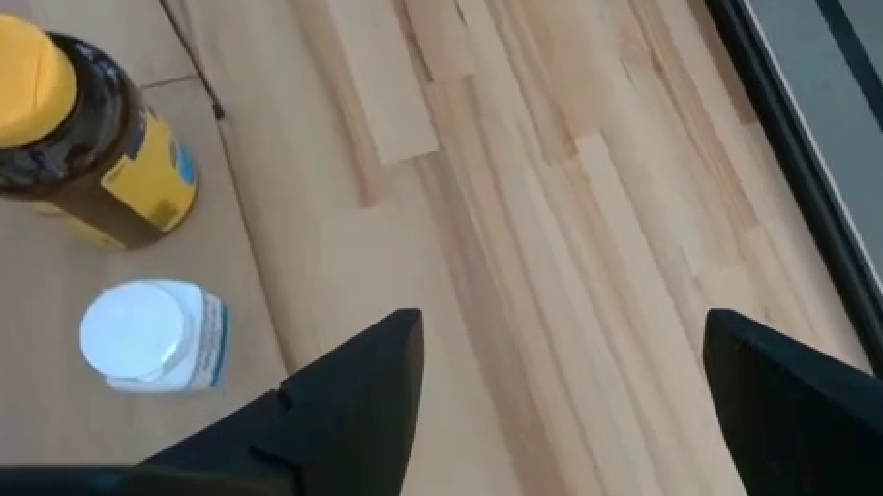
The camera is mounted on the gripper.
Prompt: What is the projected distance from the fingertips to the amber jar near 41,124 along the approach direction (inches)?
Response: 5.3 in

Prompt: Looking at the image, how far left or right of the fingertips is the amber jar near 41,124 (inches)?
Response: 7.3 in to the left

